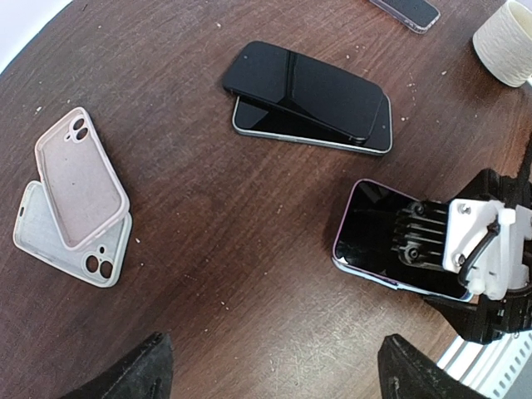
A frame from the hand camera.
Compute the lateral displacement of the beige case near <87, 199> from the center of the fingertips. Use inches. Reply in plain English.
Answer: The left-right offset of the beige case near <87, 199> with respect to the end effector is 6.8 inches to the left.
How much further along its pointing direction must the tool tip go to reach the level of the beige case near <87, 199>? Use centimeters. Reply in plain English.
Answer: The approach depth from the fingertips to the beige case near <87, 199> is about 13.7 centimeters.
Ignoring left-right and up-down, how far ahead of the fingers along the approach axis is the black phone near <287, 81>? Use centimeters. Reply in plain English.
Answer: The approach-axis offset between the TCP and the black phone near <287, 81> is 20.6 centimeters.
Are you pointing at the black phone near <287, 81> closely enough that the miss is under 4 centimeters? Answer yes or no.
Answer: No.
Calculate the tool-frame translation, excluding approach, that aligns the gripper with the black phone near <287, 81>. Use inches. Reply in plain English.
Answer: The alignment correction needed for the black phone near <287, 81> in the end effector's frame is 0.4 inches to the right and 3.7 inches up.
